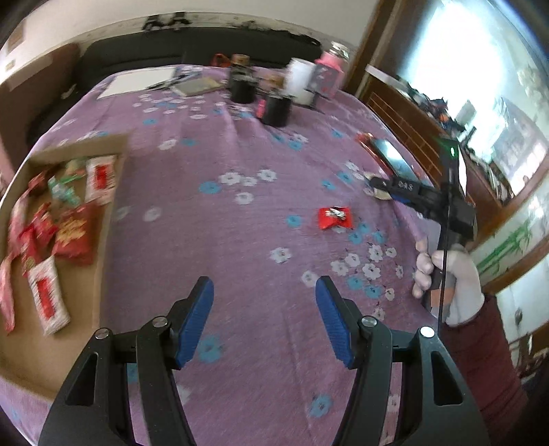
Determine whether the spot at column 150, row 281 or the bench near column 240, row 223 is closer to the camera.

Between the spot at column 150, row 281 and the bench near column 240, row 223, the one more in the foreground is the spot at column 150, row 281.

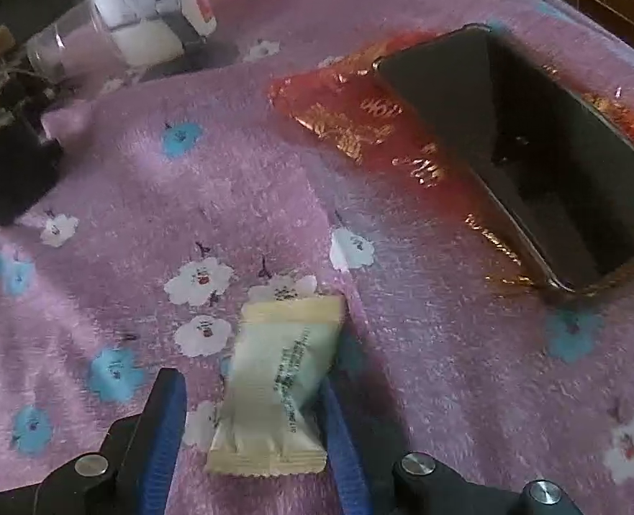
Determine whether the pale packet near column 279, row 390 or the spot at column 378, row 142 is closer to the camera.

Between the pale packet near column 279, row 390 and the spot at column 378, row 142, the one more in the foreground is the pale packet near column 279, row 390.

